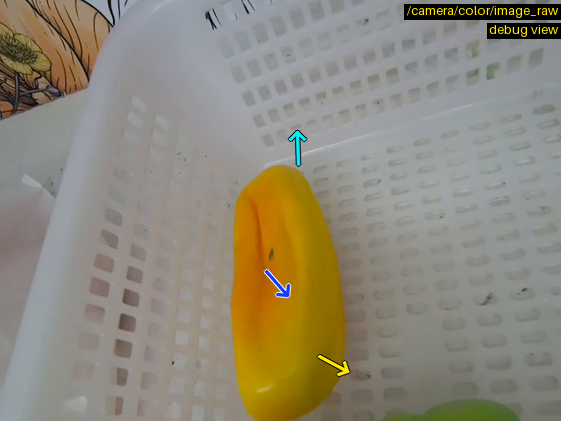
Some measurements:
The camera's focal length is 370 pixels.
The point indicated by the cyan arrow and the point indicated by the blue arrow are 0.125 metres apart.
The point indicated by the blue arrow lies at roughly 0.158 metres from the camera.
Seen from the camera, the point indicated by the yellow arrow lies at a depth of 0.177 metres.
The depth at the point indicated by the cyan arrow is 0.254 metres.
